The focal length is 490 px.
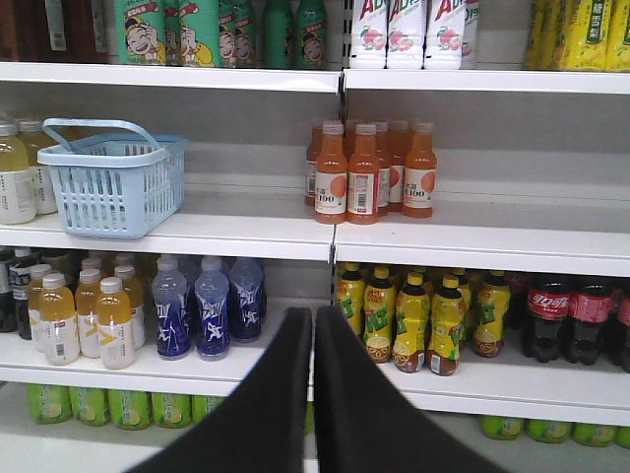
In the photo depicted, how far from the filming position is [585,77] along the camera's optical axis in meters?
0.742

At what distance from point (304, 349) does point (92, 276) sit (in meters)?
1.016

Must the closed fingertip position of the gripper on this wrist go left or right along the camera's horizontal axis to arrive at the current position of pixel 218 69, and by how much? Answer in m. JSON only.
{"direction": "left", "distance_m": 0.153}

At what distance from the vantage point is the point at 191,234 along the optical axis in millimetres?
905

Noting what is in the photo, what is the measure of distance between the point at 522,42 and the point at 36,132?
1017 mm

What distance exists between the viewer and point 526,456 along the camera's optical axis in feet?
3.701

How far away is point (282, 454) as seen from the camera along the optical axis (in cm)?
6.1

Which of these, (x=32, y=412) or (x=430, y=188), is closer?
(x=430, y=188)

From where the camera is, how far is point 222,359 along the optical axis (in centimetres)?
104.0

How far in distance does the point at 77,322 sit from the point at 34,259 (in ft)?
0.603

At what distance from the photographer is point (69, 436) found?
1.164m

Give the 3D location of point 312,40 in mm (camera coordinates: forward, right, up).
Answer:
(1024, -1, 378)

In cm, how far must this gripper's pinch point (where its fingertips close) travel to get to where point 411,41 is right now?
81.5

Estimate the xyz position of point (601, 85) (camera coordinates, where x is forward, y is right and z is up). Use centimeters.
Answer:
(74.7, 44.0, 20.8)

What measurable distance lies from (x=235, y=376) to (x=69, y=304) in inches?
14.33

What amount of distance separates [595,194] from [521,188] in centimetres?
16.6

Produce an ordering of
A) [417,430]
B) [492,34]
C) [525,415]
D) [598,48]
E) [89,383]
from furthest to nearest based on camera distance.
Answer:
[492,34]
[89,383]
[525,415]
[598,48]
[417,430]

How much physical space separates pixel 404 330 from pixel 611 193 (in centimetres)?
60.2

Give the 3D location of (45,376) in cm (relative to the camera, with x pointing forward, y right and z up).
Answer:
(99.3, -53.8, -31.3)

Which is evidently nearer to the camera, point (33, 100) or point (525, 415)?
point (525, 415)

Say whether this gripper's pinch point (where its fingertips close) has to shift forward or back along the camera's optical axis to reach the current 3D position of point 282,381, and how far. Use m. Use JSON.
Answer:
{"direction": "back", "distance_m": 0.038}

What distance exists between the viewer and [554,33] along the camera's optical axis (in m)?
0.924

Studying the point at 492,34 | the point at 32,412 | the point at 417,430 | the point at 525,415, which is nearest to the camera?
the point at 417,430

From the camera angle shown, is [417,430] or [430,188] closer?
[417,430]

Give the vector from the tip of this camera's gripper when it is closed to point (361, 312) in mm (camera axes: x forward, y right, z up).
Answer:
(929, 105, -166)

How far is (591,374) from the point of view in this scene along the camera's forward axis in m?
1.012

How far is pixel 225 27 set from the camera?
35.22 inches
